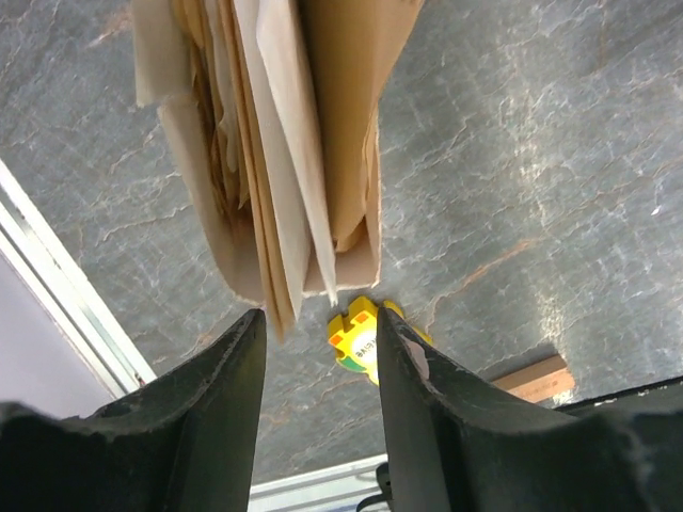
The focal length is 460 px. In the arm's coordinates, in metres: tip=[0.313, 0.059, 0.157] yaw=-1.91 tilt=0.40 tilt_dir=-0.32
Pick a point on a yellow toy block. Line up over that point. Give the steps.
Yellow toy block: pixel (359, 336)
Going straight down, the gripper lands at: (319, 310)
Offset right in the image: about 0.025 m
Offset up in the image: about -0.109 m
Image right, in the arm's axes = (cos(yaw), sin(yaw)) = (cos(-1.91), sin(-1.91)) = (-0.333, -0.943)
Image up, in the arm's axes = (-sin(yaw), cos(yaw)) = (0.943, -0.333)
Move = offset right * image right + offset up * image up = 0.025 * (-0.333, -0.943) + (-0.109) * (0.943, -0.333) = (-0.111, 0.013) m
Goal = tip + move = (0.313, 0.059) + (-0.111, 0.013) = (0.202, 0.072) m
Distance to move = sqrt((-0.111)^2 + 0.013^2) = 0.112 m
Already lined up (within 0.02 m)? 0.112 >= 0.02, so no
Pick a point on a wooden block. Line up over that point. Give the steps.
Wooden block: pixel (533, 379)
Going straight down, the gripper lands at: (319, 310)
Offset right in the image: about 0.159 m
Offset up in the image: about -0.159 m
Image right, in the arm's axes = (cos(yaw), sin(yaw)) = (cos(-1.91), sin(-1.91)) = (-0.333, -0.943)
Image up, in the arm's axes = (-sin(yaw), cos(yaw)) = (0.943, -0.333)
Move = offset right * image right + offset up * image up = 0.159 * (-0.333, -0.943) + (-0.159) * (0.943, -0.333) = (-0.203, -0.097) m
Goal = tip + move = (0.313, 0.059) + (-0.203, -0.097) = (0.110, -0.038) m
Distance to move = sqrt((-0.203)^2 + (-0.097)^2) = 0.225 m
Already lined up (within 0.02 m)? 0.225 >= 0.02, so no
